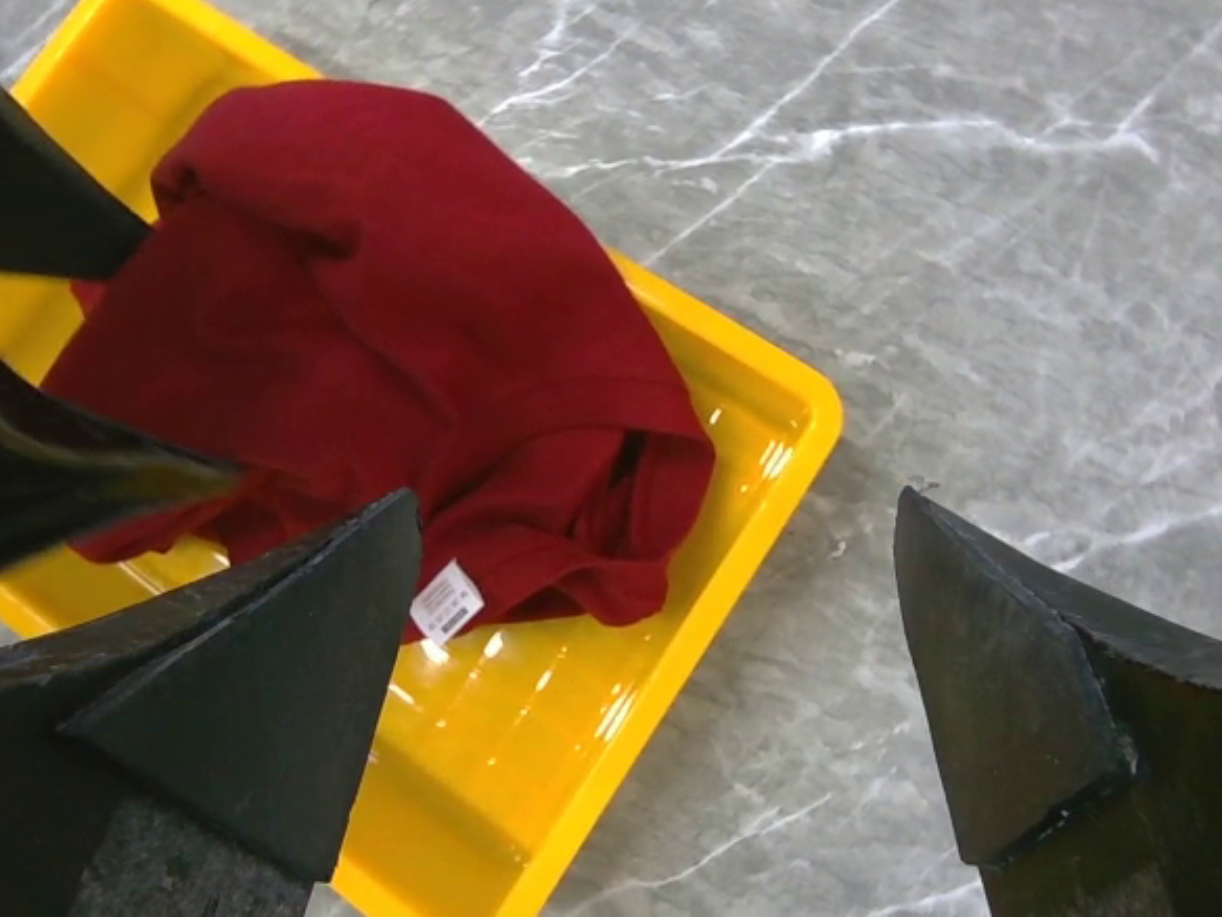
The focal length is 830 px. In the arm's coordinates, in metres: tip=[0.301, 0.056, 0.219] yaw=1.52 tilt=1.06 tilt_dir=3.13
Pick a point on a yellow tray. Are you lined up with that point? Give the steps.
Yellow tray: at (513, 729)
Spot straight below the gripper: (712, 539)
Offset right in the image ~ -0.086 m
Offset up in the image ~ -0.080 m
Image right, in the arm's axes = (cos(yaw), sin(yaw)) = (cos(1.52), sin(1.52)) = (0.051, 0.999)
Image up, in the arm's axes = (-sin(yaw), cos(yaw)) = (-0.999, 0.051)
Move = offset right * image right + offset up * image up = -0.086 * (0.051, 0.999) + (-0.080) * (-0.999, 0.051) = (0.076, -0.090) m
Target = tip + move = (0.301, 0.056) + (0.076, -0.090) = (0.377, -0.034) m
Distance to move = sqrt(0.076**2 + (-0.090)**2) = 0.118 m
Lined up (within 0.02 m)? 0.118 >= 0.02, so no
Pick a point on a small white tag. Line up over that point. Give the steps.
Small white tag: at (448, 601)
Spot straight below the gripper: (712, 539)
Offset right in the image ~ -0.095 m
Offset up in the image ~ -0.024 m
Image right, in the arm's axes = (cos(yaw), sin(yaw)) = (cos(1.52), sin(1.52)) = (0.051, 0.999)
Image up, in the arm's axes = (-sin(yaw), cos(yaw)) = (-0.999, 0.051)
Move = offset right * image right + offset up * image up = -0.095 * (0.051, 0.999) + (-0.024) * (-0.999, 0.051) = (0.019, -0.096) m
Target = tip + move = (0.301, 0.056) + (0.019, -0.096) = (0.320, -0.040) m
Distance to move = sqrt(0.019**2 + (-0.096)**2) = 0.098 m
Lined up to begin with (within 0.02 m)? 0.098 >= 0.02, so no
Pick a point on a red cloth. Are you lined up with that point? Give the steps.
Red cloth: at (360, 310)
Spot straight below the gripper: (712, 539)
Offset right in the image ~ -0.114 m
Offset up in the image ~ 0.074 m
Image right, in the arm's axes = (cos(yaw), sin(yaw)) = (cos(1.52), sin(1.52)) = (0.051, 0.999)
Image up, in the arm's axes = (-sin(yaw), cos(yaw)) = (-0.999, 0.051)
Move = offset right * image right + offset up * image up = -0.114 * (0.051, 0.999) + 0.074 * (-0.999, 0.051) = (-0.080, -0.110) m
Target = tip + move = (0.301, 0.056) + (-0.080, -0.110) = (0.221, -0.054) m
Distance to move = sqrt((-0.080)**2 + (-0.110)**2) = 0.136 m
Lined up (within 0.02 m)? 0.136 >= 0.02, so no
